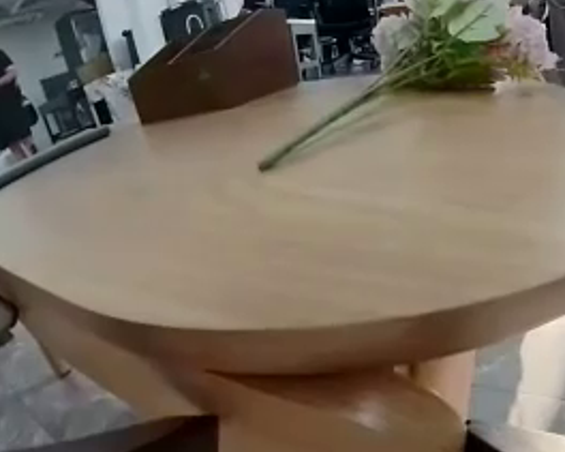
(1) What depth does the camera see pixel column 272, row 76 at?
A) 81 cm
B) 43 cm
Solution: B
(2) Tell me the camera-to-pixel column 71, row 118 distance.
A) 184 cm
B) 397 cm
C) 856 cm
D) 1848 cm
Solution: B
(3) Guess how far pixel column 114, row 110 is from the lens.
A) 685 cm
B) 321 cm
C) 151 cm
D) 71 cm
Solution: B
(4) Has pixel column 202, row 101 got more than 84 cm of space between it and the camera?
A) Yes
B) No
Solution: B
